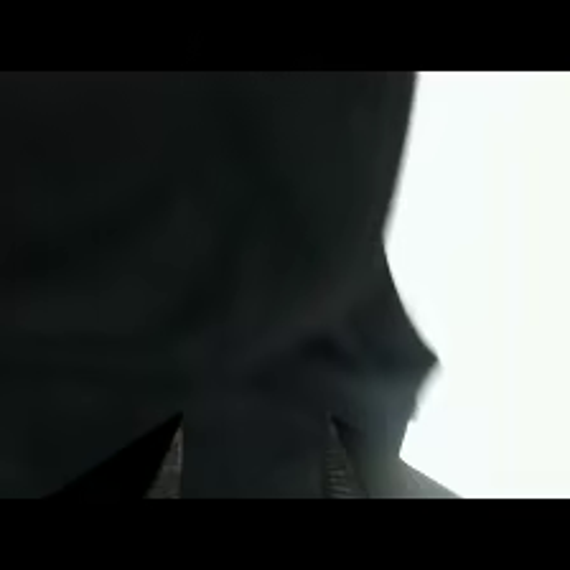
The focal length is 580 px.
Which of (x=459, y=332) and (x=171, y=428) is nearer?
(x=171, y=428)

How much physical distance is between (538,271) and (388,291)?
0.196 ft

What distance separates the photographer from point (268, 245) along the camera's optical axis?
228 mm

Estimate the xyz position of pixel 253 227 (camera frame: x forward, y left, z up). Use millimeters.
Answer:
(224, -2, 34)

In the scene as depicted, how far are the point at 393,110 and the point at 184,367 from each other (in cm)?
13.4

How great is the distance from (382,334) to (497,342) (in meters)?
0.05

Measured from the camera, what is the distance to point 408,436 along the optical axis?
0.923 ft

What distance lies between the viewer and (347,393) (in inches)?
10.53

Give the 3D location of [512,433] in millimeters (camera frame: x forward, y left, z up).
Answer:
(280, -127, -56)

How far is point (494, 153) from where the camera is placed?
0.690 ft

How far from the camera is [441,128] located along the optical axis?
20.6 centimetres

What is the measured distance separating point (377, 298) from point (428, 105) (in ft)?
0.25

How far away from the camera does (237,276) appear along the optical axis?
23.4 centimetres

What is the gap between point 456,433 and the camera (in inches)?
11.04

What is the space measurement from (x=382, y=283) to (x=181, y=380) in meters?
0.10

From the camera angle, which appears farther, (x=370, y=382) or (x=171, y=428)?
(x=370, y=382)

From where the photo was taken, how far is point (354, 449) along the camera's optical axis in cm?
16.1

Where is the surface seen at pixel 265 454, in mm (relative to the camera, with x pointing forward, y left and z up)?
(287, -9, -68)

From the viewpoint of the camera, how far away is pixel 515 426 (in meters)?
0.28

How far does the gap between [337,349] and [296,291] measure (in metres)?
0.04
